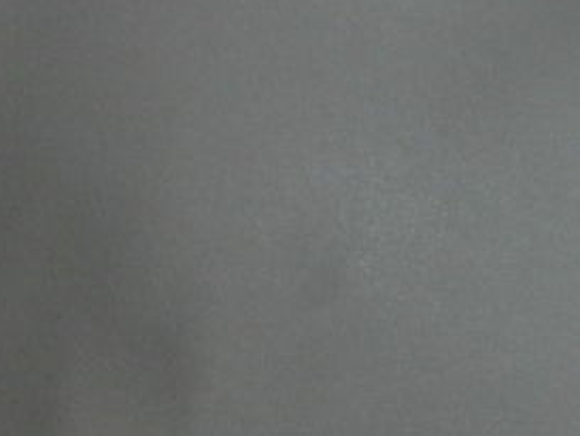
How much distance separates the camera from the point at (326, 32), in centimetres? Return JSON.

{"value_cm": 26.2}

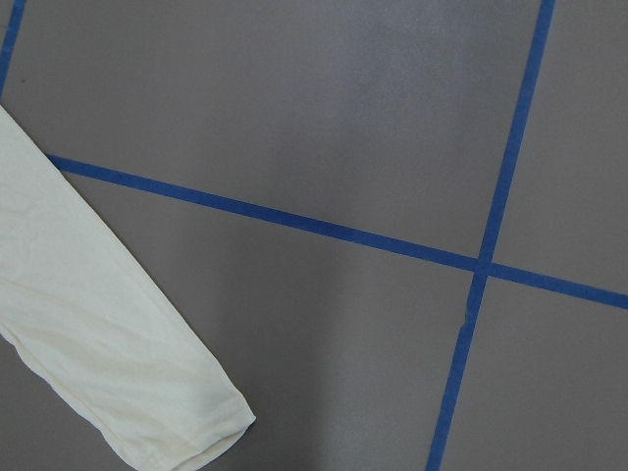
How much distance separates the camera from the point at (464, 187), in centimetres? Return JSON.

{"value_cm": 33.4}

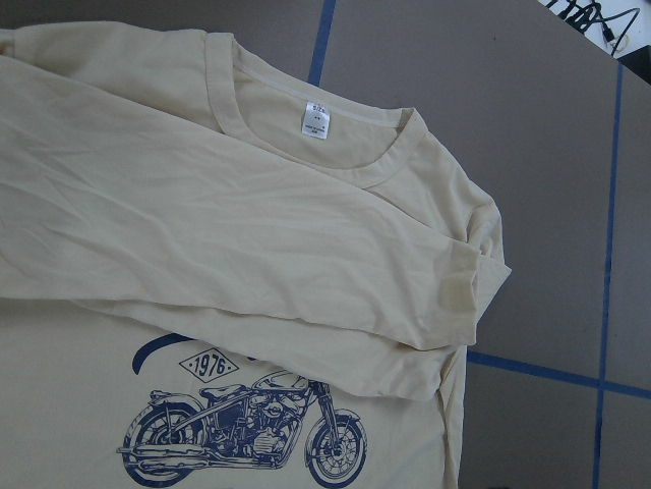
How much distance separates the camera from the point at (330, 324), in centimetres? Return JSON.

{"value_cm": 35.5}

